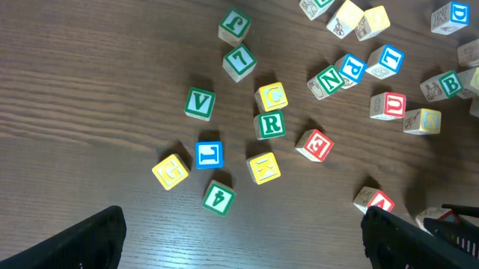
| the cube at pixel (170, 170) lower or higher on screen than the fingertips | higher |
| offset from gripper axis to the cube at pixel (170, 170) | 79 mm to the left / 83 mm down |
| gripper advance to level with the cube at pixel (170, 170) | 155 mm |
